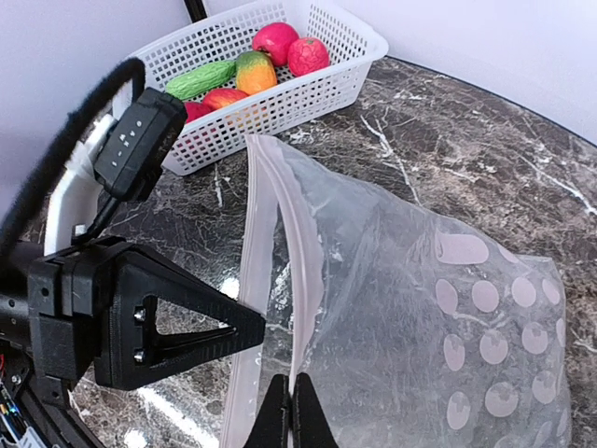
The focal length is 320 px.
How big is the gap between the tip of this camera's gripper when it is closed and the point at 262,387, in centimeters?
21.2

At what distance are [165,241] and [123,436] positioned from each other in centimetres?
23.8

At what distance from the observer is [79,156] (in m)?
0.116

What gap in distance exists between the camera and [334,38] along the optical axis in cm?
41.7

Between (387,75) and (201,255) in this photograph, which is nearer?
(201,255)

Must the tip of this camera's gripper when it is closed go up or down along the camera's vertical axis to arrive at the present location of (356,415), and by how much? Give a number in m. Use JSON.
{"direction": "down", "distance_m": 0.127}

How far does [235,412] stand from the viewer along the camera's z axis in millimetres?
264

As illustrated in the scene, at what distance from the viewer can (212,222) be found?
1.232ft

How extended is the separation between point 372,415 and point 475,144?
362mm

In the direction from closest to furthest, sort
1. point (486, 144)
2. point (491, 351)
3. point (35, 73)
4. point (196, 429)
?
point (196, 429) < point (491, 351) < point (486, 144) < point (35, 73)

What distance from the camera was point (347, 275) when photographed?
0.329 m

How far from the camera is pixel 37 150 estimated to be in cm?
47.5

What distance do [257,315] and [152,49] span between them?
1.561 feet

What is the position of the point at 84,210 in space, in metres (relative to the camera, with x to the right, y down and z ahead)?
(-0.096, -0.007, 0.129)

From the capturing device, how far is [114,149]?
0.119 m

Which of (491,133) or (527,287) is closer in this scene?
(527,287)

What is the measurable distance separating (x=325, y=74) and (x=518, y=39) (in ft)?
1.100

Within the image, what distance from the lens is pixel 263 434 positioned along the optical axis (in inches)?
2.46

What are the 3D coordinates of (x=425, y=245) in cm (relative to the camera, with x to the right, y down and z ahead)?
(15.1, 2.4, 33.2)

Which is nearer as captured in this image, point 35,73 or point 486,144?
point 486,144

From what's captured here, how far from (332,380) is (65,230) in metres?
0.258

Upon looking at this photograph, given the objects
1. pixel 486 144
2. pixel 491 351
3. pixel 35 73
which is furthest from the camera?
pixel 35 73

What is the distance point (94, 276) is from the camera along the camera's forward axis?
10.1 cm

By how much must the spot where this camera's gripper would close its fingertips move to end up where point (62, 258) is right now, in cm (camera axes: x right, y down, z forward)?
(-9.1, -3.9, 1.2)

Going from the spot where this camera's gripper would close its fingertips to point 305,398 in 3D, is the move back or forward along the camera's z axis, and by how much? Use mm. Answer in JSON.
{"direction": "back", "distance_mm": 17}

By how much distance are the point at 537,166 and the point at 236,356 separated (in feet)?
1.498

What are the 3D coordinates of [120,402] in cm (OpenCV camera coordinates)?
(-18.6, 19.6, 28.1)
